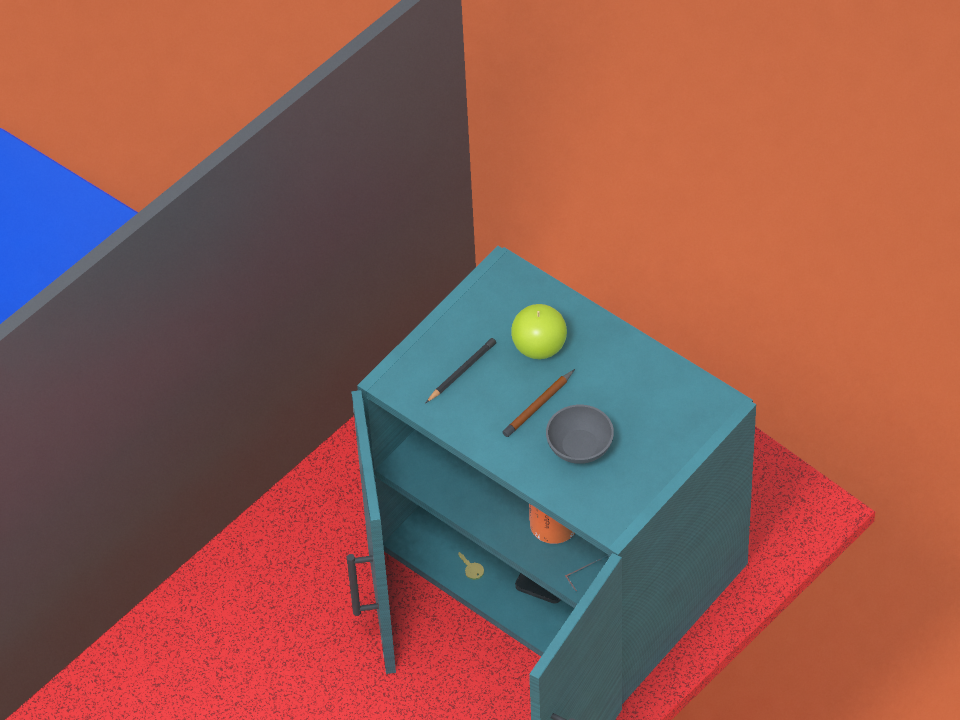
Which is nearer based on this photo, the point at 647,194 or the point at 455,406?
the point at 455,406

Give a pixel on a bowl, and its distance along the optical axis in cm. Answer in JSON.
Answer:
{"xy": [579, 433], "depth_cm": 460.3}

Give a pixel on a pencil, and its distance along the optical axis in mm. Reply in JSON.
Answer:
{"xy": [462, 368], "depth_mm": 4665}

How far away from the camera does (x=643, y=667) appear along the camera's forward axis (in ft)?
15.760

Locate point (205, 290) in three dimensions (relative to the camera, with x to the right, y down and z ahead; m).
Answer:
(-0.382, -0.097, 4.843)

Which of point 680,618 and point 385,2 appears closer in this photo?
point 680,618

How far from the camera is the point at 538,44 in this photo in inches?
253.37

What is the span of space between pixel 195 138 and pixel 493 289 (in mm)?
1690

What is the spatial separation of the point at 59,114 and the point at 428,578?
69.69 inches

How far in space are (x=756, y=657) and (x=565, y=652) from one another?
1.247m

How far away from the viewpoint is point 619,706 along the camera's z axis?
4784mm

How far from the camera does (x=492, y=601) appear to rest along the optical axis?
4.898 meters

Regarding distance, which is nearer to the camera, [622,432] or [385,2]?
[622,432]

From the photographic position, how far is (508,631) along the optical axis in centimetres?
487.6

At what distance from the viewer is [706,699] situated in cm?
559.5

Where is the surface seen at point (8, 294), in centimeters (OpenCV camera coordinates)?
(-75.2, -10.5, 554.7)

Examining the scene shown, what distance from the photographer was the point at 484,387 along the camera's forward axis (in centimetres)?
465.7

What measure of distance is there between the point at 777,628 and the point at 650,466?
1.167m

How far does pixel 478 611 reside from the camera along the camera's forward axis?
4.897 meters
